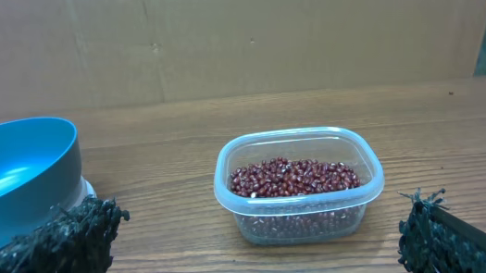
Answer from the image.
Q1. How far the fingers are from the blue bowl at (17, 170)?
A1. 0.401 meters

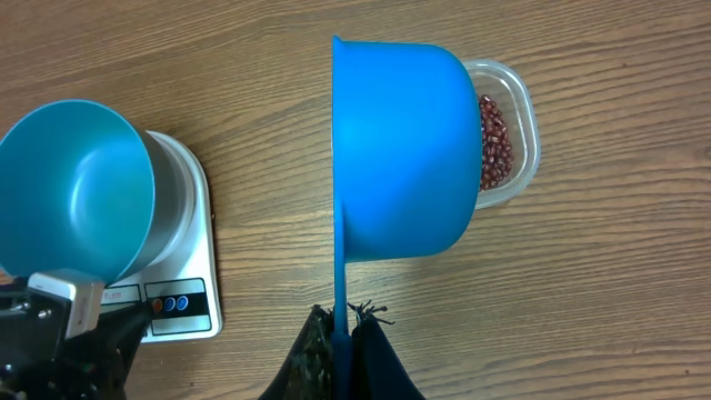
Q2. How far the fingers are from the small blue scoop at (406, 156)?
A2. 0.048 meters

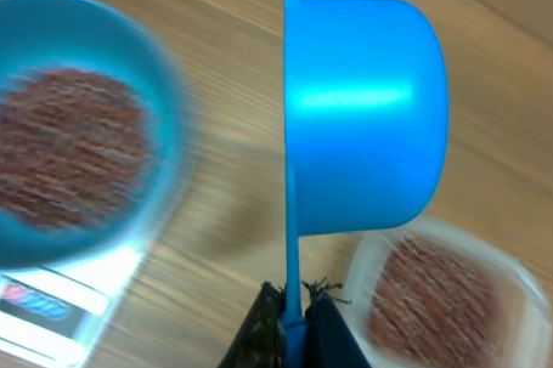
Q3. How far the fingers are from the blue scoop at (364, 107)?
A3. 0.052 meters

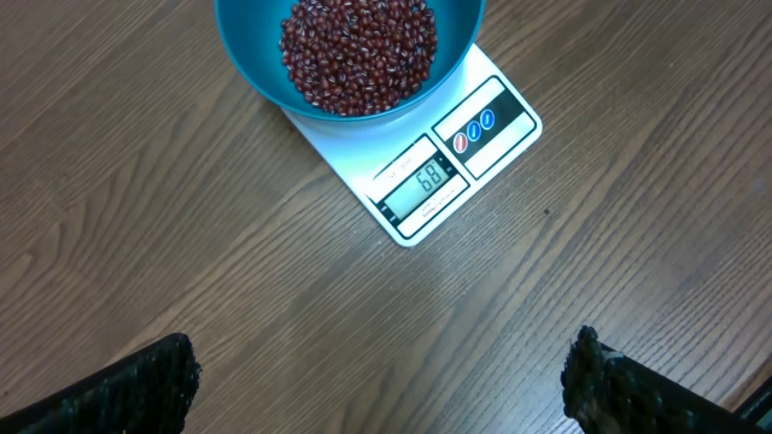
Q4. How far the fingers are from the scale at (465, 152)?
A4. 0.243 meters

